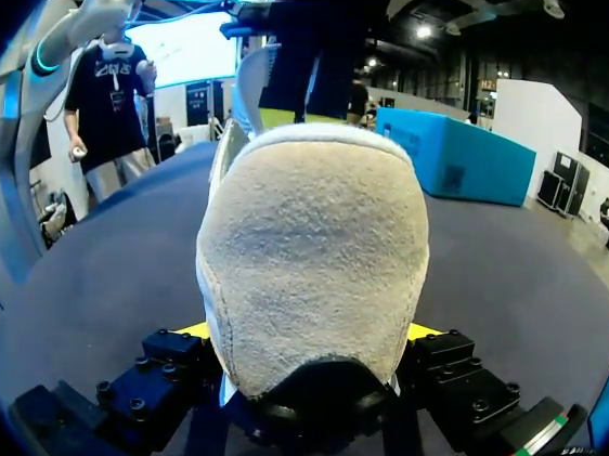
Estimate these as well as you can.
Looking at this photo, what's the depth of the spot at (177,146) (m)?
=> 3.356
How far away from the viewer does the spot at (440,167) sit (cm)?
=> 32.4
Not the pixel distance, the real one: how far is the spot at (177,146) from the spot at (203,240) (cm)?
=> 420.6
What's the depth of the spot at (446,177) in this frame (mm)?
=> 328
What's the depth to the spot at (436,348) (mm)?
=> 64
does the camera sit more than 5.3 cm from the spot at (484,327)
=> yes
